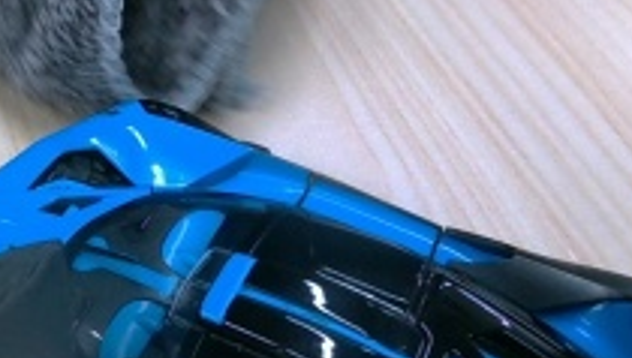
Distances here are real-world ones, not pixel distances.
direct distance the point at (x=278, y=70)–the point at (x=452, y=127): 1.8 inches.
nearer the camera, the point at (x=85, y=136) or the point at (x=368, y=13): The point at (x=85, y=136).
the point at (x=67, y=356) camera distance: 3.3 inches.
